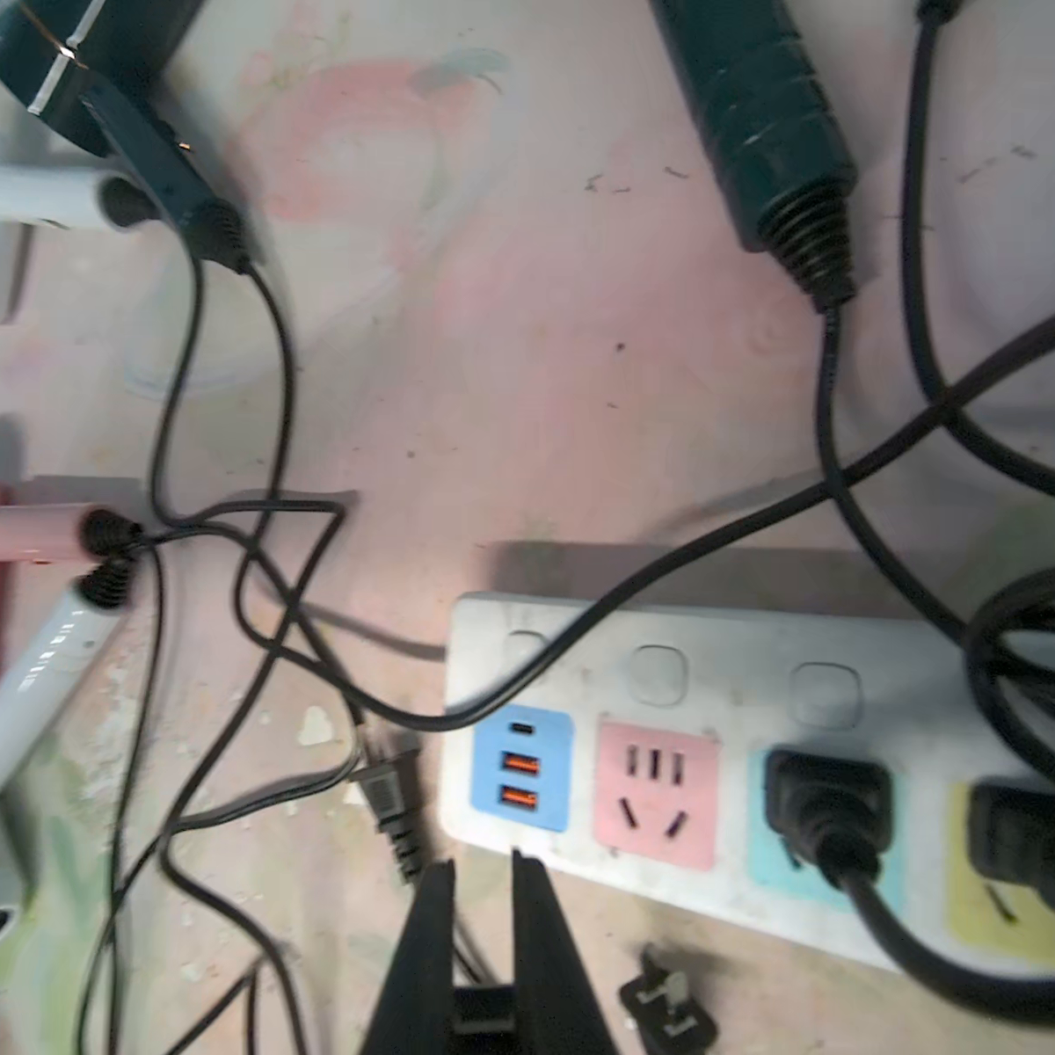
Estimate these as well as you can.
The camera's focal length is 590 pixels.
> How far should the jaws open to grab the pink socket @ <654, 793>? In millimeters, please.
34 millimeters
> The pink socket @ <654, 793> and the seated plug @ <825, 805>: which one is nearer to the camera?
the seated plug
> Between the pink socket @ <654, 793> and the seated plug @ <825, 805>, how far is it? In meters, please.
0.048 meters
